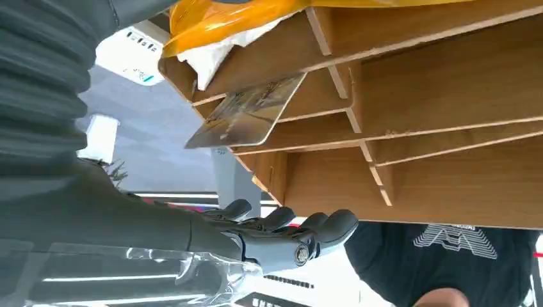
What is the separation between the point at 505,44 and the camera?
0.131m

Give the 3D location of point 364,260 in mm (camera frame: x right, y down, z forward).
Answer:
(252, 288, 754)

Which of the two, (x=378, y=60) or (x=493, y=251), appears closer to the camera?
(x=378, y=60)

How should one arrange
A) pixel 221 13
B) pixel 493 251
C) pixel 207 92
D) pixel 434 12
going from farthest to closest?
pixel 493 251
pixel 207 92
pixel 221 13
pixel 434 12

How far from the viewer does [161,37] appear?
0.209m

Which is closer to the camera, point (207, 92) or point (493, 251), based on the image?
point (207, 92)

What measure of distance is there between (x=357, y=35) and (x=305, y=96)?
0.046m

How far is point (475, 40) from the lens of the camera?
139mm

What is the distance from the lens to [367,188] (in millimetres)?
226

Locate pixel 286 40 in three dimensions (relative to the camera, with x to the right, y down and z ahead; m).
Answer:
(0.008, -0.060, 0.145)

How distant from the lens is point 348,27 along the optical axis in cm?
12.5

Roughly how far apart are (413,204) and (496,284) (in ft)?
2.525

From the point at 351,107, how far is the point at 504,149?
12.5cm

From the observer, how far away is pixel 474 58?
13.7 cm

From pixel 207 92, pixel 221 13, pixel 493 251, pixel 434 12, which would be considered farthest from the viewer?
pixel 493 251

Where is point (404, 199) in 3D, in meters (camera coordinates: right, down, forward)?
(0.099, 0.033, 0.207)

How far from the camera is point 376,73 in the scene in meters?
0.165

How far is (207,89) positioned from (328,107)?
79 millimetres

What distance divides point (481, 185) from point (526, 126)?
75mm

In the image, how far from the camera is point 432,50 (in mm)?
150

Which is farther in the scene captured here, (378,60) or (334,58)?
(378,60)

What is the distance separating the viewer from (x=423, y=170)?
20.7 centimetres

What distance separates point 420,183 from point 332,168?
0.072 metres
